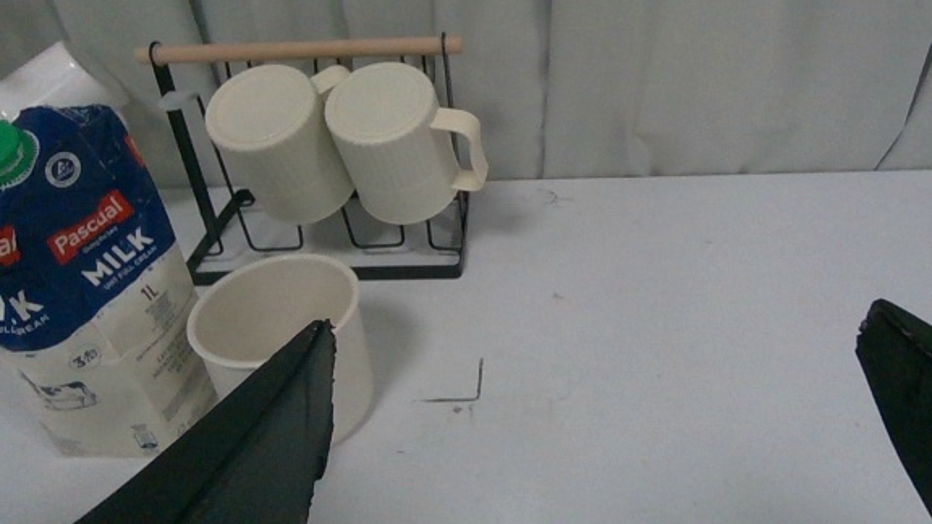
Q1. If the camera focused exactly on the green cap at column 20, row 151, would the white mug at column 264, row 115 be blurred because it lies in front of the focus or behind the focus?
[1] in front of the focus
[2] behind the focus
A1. [2] behind the focus

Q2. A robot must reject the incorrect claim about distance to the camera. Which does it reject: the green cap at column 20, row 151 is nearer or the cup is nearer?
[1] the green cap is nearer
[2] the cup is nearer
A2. [2] the cup is nearer

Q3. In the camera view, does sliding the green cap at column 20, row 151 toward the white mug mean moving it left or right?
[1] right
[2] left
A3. [1] right

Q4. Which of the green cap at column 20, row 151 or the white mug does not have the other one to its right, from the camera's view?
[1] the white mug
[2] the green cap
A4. [1] the white mug

